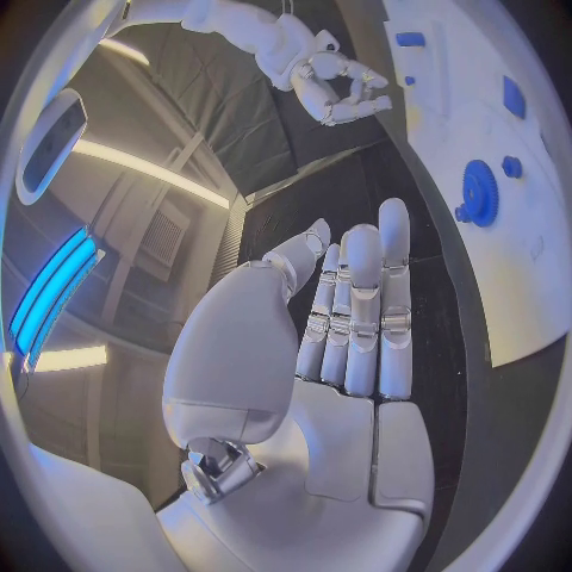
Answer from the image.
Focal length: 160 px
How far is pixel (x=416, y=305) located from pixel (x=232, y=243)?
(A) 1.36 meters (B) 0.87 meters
(A)
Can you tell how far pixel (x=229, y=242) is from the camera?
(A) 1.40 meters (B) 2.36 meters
(A)
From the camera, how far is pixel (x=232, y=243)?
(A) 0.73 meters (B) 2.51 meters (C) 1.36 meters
(C)
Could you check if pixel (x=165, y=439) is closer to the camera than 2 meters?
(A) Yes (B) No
(A)
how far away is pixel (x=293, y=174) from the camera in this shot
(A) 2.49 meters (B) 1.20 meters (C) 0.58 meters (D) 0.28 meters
(B)
